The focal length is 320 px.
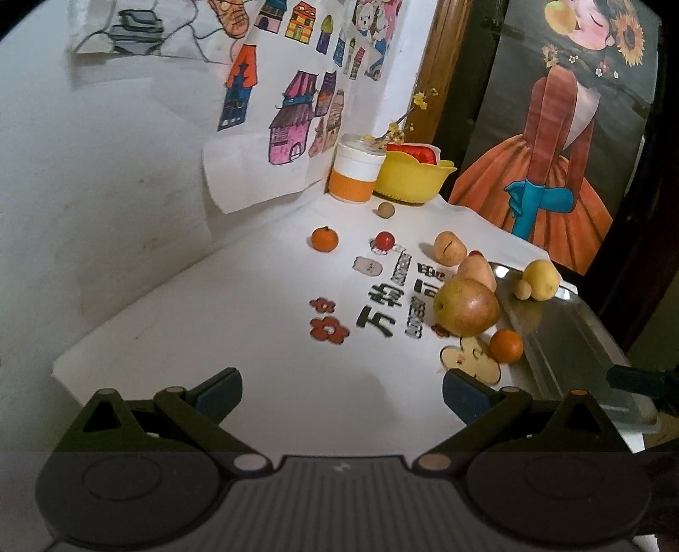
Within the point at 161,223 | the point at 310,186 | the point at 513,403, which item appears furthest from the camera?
the point at 310,186

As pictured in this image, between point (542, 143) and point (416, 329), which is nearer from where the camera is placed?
point (416, 329)

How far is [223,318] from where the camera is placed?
0.716 feet

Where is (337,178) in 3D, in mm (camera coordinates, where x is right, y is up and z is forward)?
(-9, 195, 503)

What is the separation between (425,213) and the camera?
1.928 ft

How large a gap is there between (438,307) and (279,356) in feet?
0.462

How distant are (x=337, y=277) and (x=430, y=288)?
109 mm

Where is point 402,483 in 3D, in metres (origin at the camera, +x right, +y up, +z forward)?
(0.012, -0.036, 0.052)

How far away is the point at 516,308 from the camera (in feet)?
1.158

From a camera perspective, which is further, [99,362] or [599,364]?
[599,364]

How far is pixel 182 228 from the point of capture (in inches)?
9.13

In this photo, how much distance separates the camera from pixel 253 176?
285mm

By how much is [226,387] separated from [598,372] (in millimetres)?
381

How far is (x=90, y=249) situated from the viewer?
149 millimetres

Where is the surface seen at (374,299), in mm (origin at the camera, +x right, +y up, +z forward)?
(29, -5, 292)

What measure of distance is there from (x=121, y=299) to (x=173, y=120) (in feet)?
0.439

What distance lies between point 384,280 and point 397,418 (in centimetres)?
16.9

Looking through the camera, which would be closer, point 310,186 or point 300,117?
point 300,117

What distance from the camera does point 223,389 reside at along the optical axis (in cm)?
11.5

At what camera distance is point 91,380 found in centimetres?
13.6

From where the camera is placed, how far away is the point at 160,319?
19.5cm

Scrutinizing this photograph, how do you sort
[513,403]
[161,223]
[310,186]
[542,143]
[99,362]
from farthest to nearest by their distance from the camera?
[542,143] > [310,186] > [161,223] > [99,362] > [513,403]

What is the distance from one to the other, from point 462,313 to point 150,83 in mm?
287
